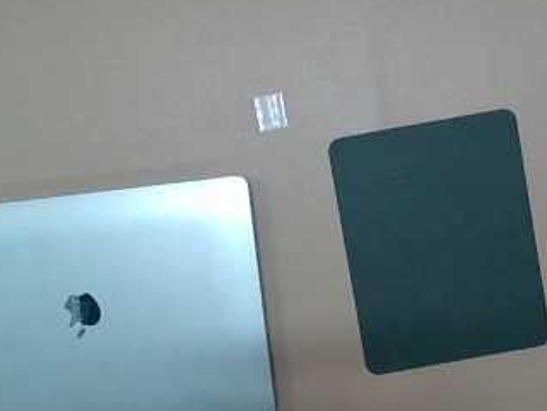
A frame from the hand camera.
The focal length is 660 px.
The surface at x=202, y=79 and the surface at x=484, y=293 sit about 0.31 m from each other.
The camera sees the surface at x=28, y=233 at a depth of 0.59 m.
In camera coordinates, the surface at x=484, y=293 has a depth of 0.56 m.
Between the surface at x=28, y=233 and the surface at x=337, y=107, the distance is 0.29 m.
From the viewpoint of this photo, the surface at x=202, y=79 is 0.58 m away.
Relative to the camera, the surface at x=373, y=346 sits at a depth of 0.57 m.
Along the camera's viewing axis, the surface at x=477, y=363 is 0.56 m out.
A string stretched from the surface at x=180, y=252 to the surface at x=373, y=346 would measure 0.19 m.
